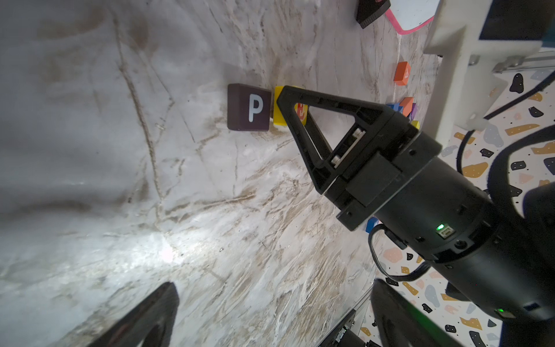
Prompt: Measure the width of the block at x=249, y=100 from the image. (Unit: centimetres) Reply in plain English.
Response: Maybe 3.3 centimeters.

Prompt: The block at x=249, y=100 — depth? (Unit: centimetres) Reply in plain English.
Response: Looks like 13.7 centimeters.

